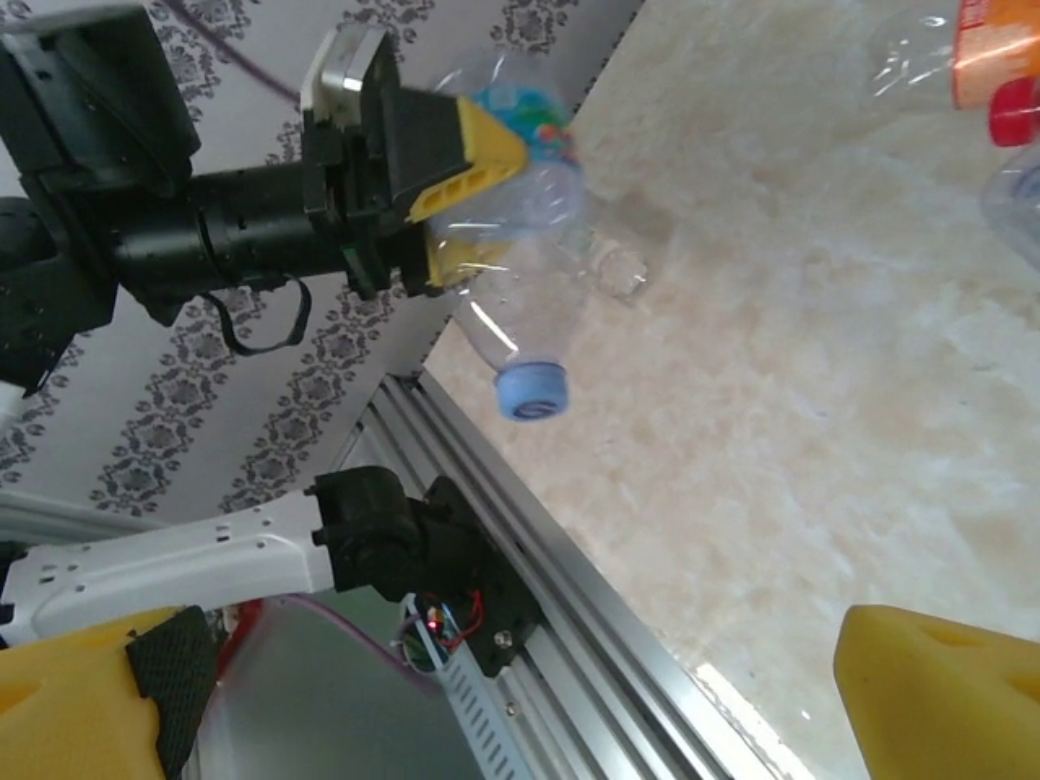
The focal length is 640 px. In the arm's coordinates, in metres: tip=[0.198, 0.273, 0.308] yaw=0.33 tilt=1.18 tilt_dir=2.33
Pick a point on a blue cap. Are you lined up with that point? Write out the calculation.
Blue cap: pixel (532, 389)
Going straight down, the gripper lands at: (1018, 730)
Offset right in the image ≈ -0.089 m
Offset up in the image ≈ 0.125 m
Image right, in the arm's axes = (cos(yaw), sin(yaw)) = (cos(0.33), sin(0.33)) = (0.946, 0.324)
Image up, in the arm's axes = (-sin(yaw), cos(yaw)) = (-0.324, 0.946)
Move = offset right × image right + offset up × image up = -0.089 × (0.946, 0.324) + 0.125 × (-0.324, 0.946) = (-0.125, 0.089) m
Goal = tip + move = (0.198, 0.273) + (-0.125, 0.089) = (0.073, 0.362) m
Length of the move = √((-0.125)² + 0.089²) = 0.153 m
Lined up (within 0.02 m)? 0.153 ≥ 0.02, so no
